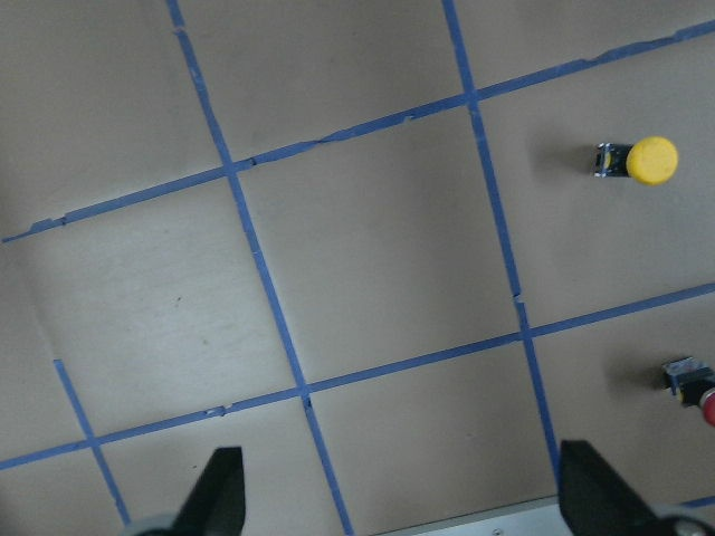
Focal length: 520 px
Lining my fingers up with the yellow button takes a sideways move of 8.6 inches to the right.
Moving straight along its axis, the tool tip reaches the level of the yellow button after 10.4 inches.
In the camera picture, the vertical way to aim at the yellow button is up.
